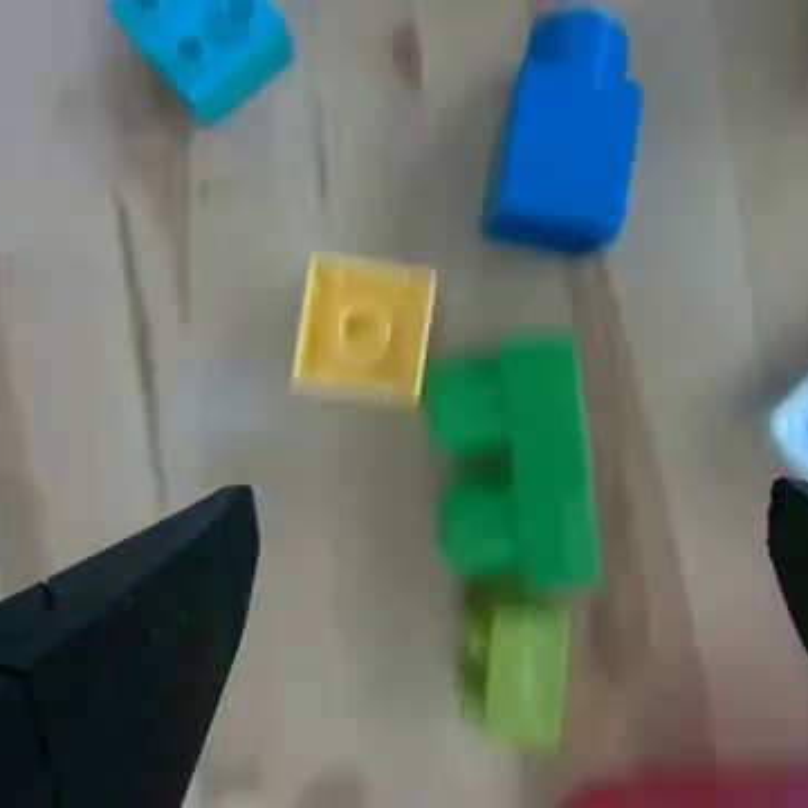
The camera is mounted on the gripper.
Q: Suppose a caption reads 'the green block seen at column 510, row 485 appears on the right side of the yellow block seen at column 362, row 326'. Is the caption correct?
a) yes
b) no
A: a
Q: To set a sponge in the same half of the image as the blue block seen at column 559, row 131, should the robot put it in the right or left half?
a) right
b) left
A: a
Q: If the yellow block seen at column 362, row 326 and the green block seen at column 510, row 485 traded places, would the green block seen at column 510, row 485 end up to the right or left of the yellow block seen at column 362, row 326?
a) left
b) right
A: a
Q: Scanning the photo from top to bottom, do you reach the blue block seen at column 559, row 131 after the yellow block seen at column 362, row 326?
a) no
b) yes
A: a
